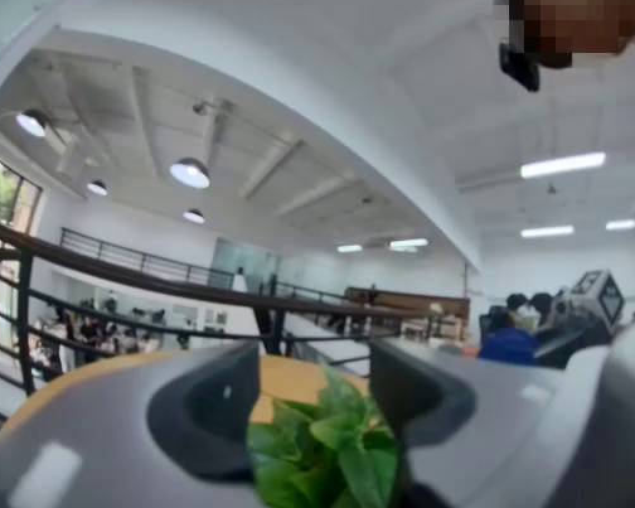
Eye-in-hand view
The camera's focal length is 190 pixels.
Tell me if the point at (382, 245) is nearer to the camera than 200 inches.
No

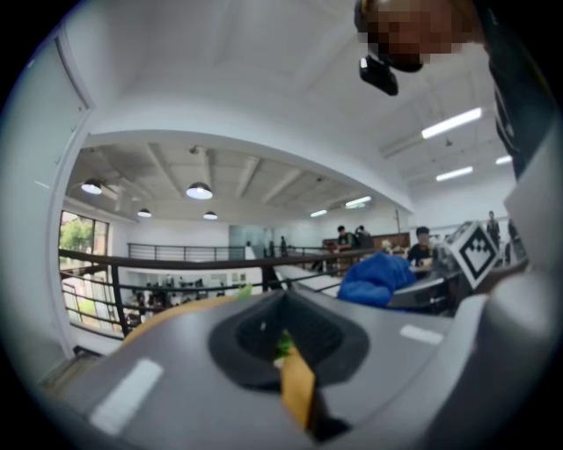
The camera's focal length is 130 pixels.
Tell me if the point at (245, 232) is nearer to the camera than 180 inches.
No

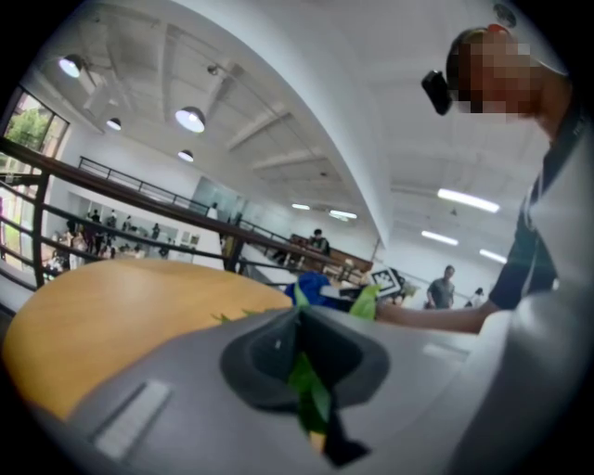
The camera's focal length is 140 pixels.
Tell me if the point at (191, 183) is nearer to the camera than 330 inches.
Yes

